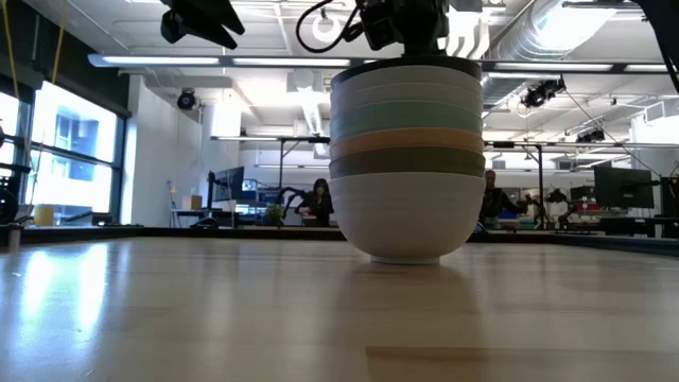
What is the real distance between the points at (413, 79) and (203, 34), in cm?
29.4
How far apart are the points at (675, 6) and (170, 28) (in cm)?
62.5
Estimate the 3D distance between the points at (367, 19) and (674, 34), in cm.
36.0
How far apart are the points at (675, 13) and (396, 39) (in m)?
0.317
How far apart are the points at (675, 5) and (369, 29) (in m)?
0.348
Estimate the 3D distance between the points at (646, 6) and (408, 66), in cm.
30.3
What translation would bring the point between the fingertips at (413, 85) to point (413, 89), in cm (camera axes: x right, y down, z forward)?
0.2, 0.2, 1.0
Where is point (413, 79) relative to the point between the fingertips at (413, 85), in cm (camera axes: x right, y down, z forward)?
-0.3, -0.4, -1.3
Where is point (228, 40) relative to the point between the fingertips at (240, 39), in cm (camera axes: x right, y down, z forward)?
-1.9, -0.2, 0.9
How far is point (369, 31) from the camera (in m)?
0.474
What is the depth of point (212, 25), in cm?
48.3
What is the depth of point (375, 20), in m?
0.459
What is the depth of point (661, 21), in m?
0.412
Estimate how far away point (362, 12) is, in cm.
46.0
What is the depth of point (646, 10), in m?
0.426
